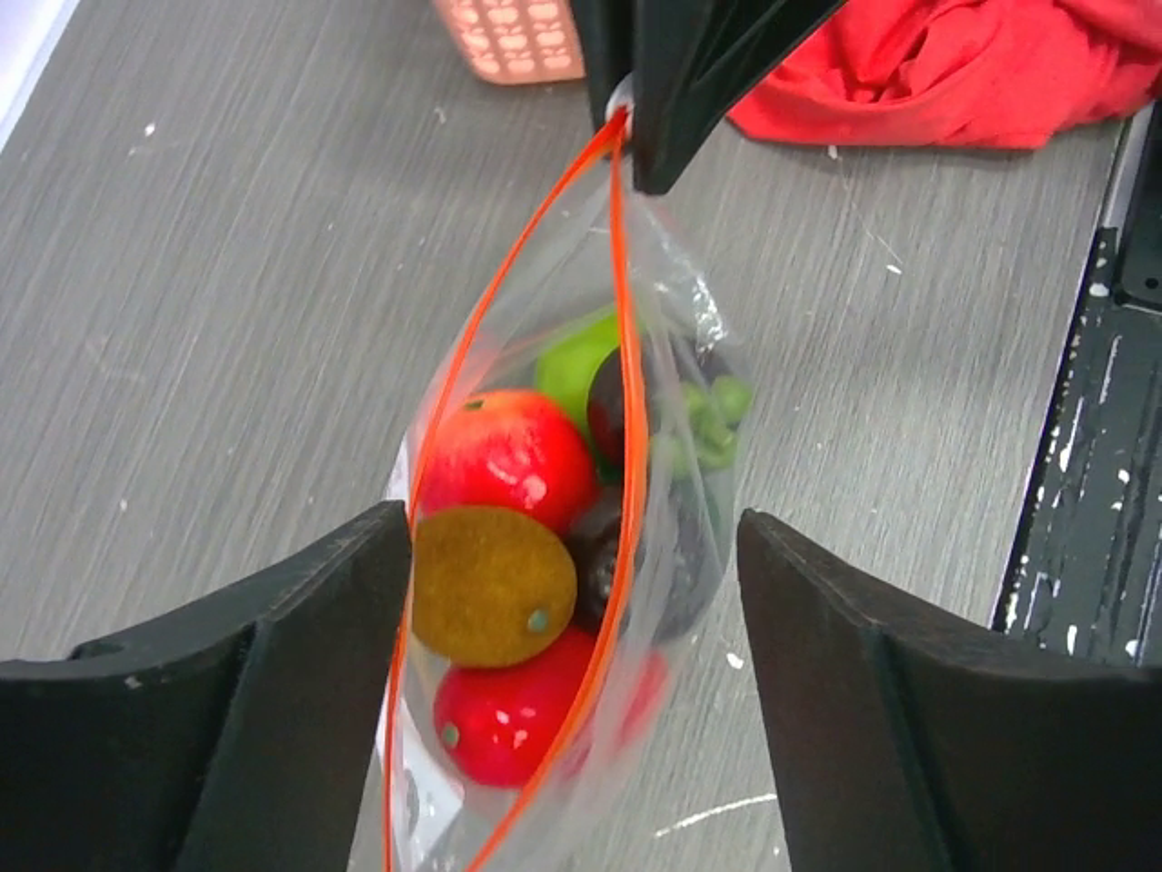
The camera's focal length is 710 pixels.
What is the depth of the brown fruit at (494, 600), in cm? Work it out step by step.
Physical size ≈ 5.3 cm
Edges: (494, 507), (494, 667)
Size in the image = 667 - 507 = 160 px
Depth = focal length * physical size / size in the image = 710 * 5.3 / 160 = 23.5 cm
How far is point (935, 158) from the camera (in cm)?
41.1
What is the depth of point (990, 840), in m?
0.062
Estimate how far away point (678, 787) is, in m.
0.363
